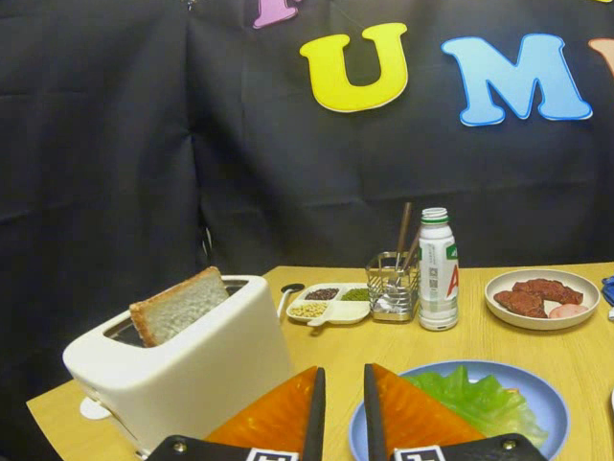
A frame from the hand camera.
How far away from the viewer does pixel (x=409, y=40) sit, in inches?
It's 25.9in away.

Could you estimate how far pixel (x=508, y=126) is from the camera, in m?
I'd say 0.592m.

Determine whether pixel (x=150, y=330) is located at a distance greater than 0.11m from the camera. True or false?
true

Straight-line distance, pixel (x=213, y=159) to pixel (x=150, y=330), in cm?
Around 81.3cm, point to point.

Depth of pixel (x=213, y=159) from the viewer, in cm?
I'd say 92.4cm.

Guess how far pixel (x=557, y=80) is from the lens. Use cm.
I'd estimate 48.8cm.

